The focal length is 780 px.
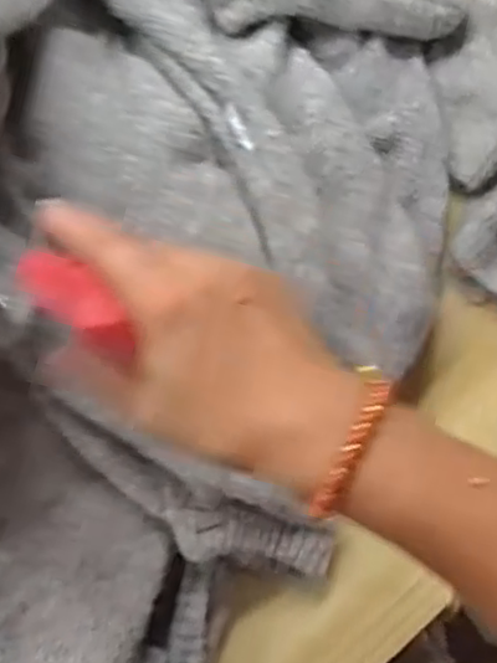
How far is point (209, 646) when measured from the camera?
58.7 centimetres

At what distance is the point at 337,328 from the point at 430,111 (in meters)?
0.228

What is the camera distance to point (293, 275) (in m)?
0.532

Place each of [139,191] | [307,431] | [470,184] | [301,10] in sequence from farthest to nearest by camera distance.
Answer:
[470,184], [301,10], [139,191], [307,431]

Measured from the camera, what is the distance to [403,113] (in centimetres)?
63.6

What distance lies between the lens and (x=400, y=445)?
303 mm

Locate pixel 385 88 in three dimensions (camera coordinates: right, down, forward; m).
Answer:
(0.115, -0.203, 0.633)

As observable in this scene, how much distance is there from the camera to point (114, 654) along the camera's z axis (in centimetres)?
54.6

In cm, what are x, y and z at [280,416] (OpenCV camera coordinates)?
(1.3, 3.3, 30.9)

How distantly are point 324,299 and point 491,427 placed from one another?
20.7 cm

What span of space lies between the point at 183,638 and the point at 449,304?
1.110ft

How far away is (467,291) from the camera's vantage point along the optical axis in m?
0.662

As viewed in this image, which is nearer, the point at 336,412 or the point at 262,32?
the point at 336,412

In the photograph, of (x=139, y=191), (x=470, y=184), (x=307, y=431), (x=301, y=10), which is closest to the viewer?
(x=307, y=431)

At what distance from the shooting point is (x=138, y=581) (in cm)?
55.8

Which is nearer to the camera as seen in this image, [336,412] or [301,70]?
[336,412]

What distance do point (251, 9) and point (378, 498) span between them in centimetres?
42.0

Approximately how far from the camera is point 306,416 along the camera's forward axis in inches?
12.17

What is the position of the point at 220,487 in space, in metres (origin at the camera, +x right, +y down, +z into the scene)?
(-0.018, 0.106, 0.550)

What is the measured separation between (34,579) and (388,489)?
335 millimetres

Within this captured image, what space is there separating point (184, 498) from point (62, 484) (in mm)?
82

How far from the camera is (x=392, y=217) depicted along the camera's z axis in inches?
23.65
